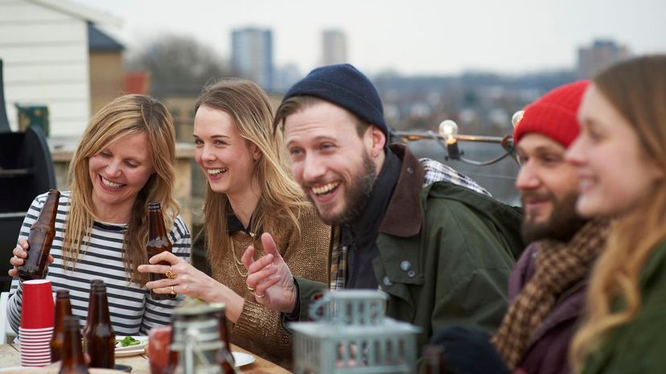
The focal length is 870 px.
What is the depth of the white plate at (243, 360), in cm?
306.3
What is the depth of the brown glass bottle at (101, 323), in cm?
284.2
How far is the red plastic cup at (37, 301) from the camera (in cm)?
301.2
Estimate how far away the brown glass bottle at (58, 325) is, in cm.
276.2
